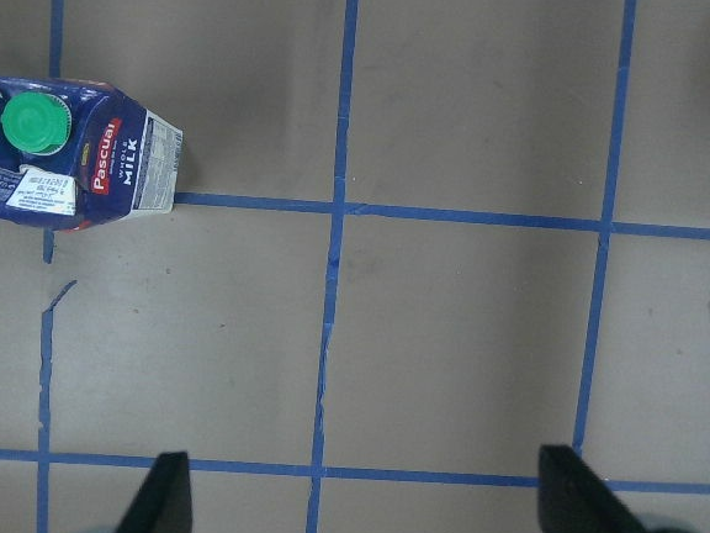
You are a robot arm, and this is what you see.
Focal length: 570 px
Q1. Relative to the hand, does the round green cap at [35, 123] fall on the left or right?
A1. Left

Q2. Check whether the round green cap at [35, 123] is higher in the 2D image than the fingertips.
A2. Yes

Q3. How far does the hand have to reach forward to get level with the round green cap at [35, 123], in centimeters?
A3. 14.3 centimeters

